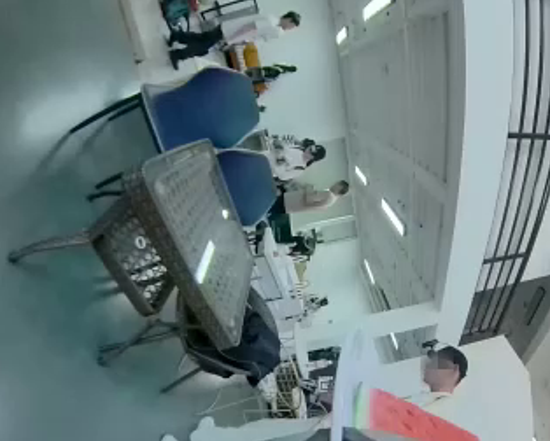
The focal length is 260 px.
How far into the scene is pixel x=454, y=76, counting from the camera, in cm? 179.8 cm
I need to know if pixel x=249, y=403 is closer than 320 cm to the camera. yes
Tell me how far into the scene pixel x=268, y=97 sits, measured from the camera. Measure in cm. 638.3 cm
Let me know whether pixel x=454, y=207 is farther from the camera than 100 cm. yes
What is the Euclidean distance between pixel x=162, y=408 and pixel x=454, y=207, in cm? 273.2 cm
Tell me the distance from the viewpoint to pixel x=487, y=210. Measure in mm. 2049 mm
